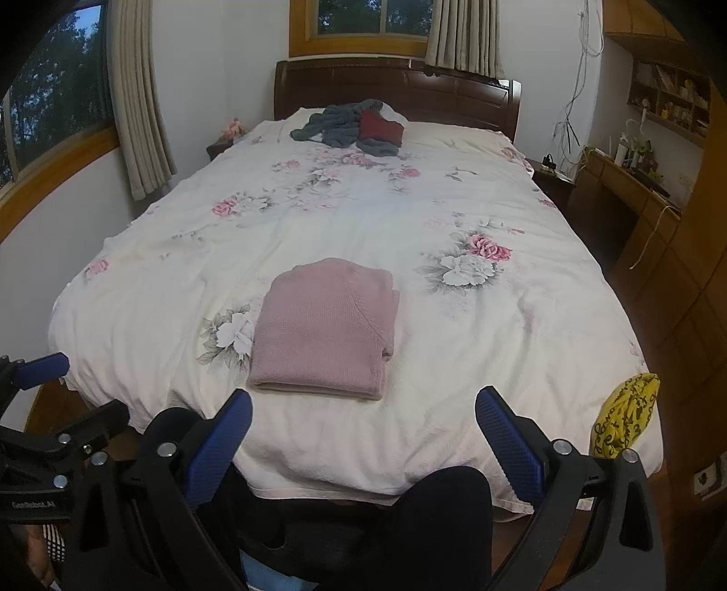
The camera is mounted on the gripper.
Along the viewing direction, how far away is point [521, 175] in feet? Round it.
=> 4 feet
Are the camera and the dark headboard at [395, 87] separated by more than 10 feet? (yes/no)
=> no
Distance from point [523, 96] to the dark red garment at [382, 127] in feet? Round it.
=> 4 feet
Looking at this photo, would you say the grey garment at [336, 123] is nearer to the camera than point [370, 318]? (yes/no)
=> no
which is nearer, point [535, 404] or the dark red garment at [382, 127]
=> point [535, 404]
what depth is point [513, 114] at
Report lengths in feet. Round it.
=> 5 feet
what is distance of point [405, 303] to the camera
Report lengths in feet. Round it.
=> 2 feet
